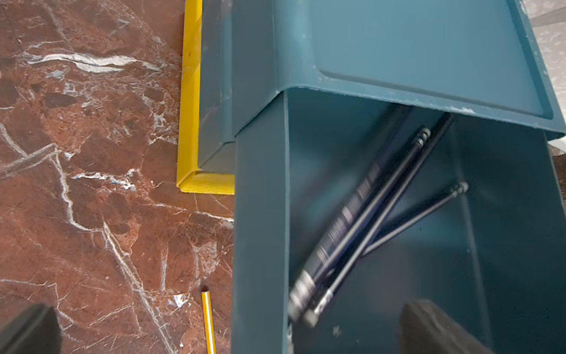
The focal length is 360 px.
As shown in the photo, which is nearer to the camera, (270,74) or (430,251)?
(270,74)

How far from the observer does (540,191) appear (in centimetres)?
24.7

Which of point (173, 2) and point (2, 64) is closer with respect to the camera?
point (2, 64)

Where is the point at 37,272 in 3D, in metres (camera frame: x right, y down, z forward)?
(-0.198, 0.073, 0.273)

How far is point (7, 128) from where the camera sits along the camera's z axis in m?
0.28

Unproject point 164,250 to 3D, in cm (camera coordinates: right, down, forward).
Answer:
(-11.0, 6.1, 32.6)

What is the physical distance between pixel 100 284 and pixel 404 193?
248 millimetres

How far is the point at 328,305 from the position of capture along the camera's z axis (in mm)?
220

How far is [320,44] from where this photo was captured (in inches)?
6.48

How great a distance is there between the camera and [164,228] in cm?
32.9

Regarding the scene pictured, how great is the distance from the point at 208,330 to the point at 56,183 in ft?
0.59

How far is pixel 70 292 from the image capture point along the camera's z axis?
0.927 feet

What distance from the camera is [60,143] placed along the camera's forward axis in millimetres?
296

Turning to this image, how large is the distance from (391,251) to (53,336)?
0.20 metres

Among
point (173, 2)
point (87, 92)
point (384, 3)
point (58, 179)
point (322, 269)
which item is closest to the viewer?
point (384, 3)

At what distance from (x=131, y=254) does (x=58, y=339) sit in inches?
8.88

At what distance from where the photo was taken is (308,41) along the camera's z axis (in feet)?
0.52

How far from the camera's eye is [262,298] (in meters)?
0.17

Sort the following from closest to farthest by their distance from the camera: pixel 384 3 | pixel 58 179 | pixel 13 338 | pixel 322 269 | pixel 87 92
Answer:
pixel 13 338 < pixel 384 3 < pixel 322 269 < pixel 58 179 < pixel 87 92

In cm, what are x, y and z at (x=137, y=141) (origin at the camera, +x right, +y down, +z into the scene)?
(-14.3, -3.2, 33.1)

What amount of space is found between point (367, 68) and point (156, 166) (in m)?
0.23

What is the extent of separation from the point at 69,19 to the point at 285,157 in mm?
305

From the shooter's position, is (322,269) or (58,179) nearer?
(322,269)
